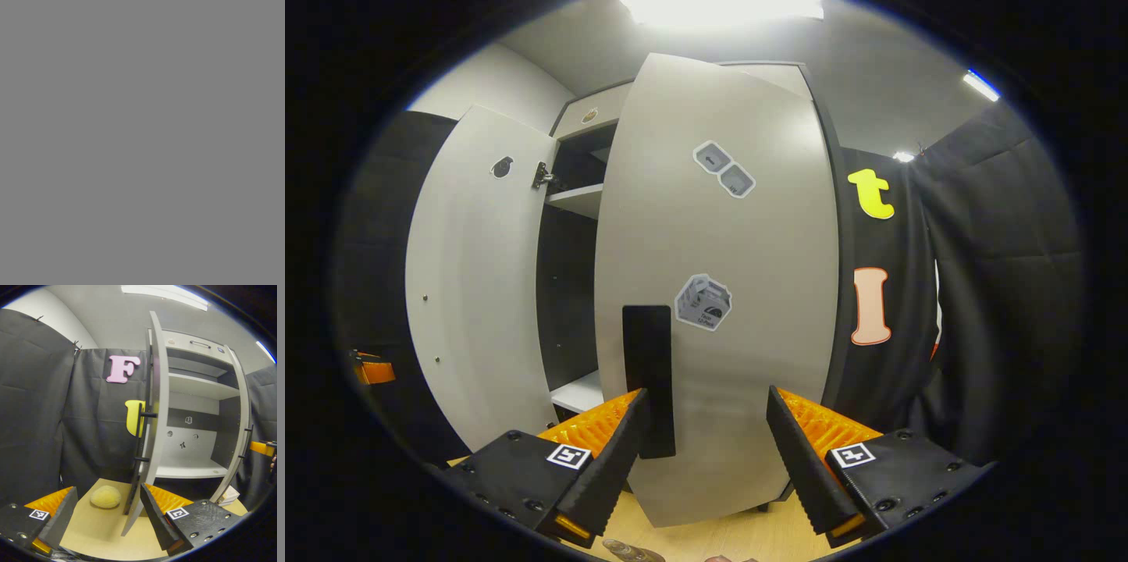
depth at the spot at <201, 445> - 742 mm
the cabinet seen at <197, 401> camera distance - 732 mm
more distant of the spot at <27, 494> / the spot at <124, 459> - the spot at <124, 459>
